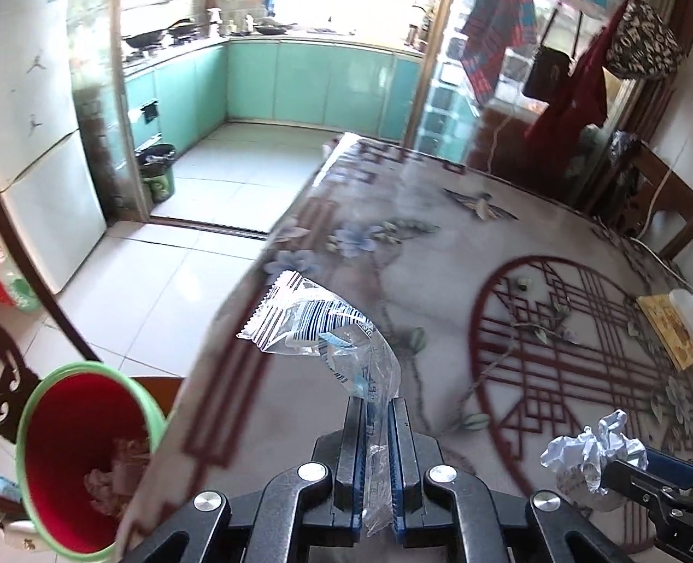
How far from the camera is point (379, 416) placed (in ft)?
0.357

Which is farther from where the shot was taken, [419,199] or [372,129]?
[372,129]

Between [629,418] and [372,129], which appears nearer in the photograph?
[629,418]

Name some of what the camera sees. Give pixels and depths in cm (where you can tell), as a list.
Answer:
- clear plastic wrapper [315, 327]
- patterned table [480, 289]: 37.3 cm
- white fridge [37, 129]
- paper ball [591, 458]: 14.2 cm
- small dark bin [156, 168]: 153.1 cm

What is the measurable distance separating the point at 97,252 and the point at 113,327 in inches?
21.25

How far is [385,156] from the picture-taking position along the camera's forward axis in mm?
576

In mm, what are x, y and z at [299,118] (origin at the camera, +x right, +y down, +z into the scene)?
(-387, -1304, 2459)

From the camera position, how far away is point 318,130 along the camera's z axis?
2.496 metres

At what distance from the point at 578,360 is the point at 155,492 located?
0.444 m

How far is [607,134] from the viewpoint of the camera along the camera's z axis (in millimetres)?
813

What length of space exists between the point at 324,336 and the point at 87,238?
5.908ft

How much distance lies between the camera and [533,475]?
0.224m

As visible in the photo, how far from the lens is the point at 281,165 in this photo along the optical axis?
2025 mm

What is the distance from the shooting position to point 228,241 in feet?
4.892

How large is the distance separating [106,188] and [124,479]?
167.1 centimetres

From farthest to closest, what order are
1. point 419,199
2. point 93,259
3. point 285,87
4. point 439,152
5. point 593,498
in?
point 285,87
point 93,259
point 439,152
point 419,199
point 593,498

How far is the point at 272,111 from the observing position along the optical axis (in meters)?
2.435

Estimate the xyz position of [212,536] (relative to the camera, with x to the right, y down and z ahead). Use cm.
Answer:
(-2.9, 5.1, 5.1)
